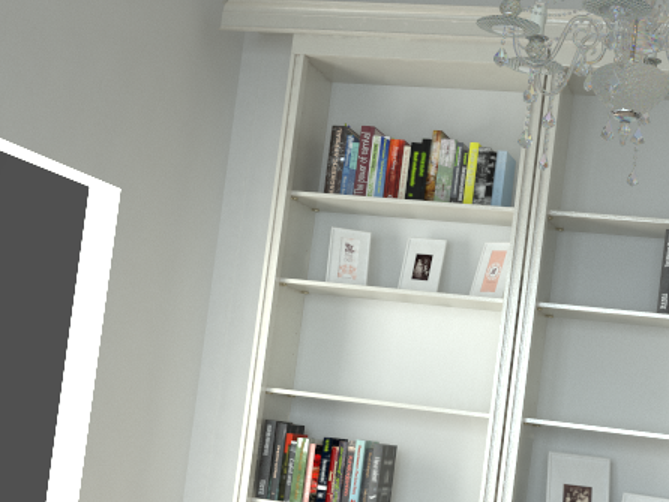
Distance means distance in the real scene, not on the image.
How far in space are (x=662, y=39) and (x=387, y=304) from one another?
267cm

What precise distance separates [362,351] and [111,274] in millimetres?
1049

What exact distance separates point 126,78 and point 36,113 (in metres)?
0.56

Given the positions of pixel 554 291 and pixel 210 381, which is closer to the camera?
pixel 554 291

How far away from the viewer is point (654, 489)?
15.4 feet

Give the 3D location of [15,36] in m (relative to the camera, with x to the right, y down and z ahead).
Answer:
(-0.93, -0.62, 4.03)

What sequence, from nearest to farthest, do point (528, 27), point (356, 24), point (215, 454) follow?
point (528, 27), point (356, 24), point (215, 454)

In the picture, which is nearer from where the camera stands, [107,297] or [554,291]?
[107,297]

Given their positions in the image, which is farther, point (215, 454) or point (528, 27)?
point (215, 454)

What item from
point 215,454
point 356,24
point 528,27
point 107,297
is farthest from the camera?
point 215,454

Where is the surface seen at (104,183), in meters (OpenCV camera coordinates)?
(-0.77, -0.22, 4.59)

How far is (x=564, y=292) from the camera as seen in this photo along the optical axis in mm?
4919

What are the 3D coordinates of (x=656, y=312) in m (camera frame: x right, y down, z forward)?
(1.18, 0.22, 4.80)

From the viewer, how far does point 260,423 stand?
487 cm

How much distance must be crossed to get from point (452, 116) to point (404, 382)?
105 centimetres

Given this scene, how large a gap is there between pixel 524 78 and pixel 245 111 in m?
1.19

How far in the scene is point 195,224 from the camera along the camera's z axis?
522cm

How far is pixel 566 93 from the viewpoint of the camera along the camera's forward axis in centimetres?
489

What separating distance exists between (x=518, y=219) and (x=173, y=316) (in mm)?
1379

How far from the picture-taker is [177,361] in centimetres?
516

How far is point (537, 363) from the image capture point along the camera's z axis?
482 centimetres

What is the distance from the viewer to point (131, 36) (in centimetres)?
466

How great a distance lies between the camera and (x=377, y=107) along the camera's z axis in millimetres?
5283
